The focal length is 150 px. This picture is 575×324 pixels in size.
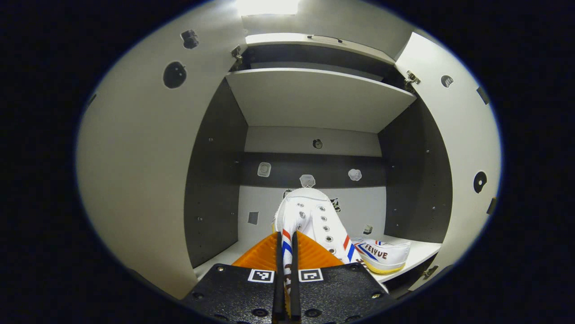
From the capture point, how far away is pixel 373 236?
35.8 centimetres

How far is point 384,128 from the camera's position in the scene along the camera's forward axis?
405mm

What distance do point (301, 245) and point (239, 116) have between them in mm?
392

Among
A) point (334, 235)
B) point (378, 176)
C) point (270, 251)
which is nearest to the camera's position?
point (270, 251)

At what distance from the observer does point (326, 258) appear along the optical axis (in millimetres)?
78

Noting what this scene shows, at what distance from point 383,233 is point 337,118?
0.469 m

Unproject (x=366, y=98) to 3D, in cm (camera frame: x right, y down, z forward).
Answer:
(20.2, -18.8, 28.9)

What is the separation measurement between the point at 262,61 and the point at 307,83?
0.209m

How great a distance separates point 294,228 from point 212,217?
19.3 centimetres

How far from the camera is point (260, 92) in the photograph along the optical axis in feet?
1.015

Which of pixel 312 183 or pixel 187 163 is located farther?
pixel 312 183

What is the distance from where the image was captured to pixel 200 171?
0.675 ft

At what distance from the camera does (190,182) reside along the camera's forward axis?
0.582ft

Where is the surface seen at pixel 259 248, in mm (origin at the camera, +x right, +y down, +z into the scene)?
(-21, 75, 92)

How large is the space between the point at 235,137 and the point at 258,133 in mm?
112

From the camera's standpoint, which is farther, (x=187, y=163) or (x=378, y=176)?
(x=378, y=176)

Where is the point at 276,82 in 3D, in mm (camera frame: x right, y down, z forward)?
(-24, -206, 274)

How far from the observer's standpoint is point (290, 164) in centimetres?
43.1

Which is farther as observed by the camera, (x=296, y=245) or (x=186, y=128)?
(x=186, y=128)

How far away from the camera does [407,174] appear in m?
0.295

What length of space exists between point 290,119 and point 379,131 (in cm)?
32.8

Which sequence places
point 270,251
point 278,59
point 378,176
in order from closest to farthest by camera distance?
point 270,251 → point 278,59 → point 378,176

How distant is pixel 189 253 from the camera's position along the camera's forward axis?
0.139 metres
